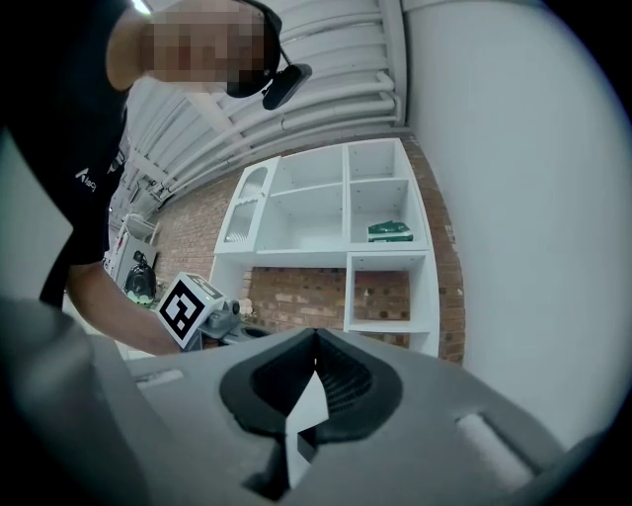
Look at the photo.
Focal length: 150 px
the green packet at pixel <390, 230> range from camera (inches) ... 21
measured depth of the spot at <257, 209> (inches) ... 29
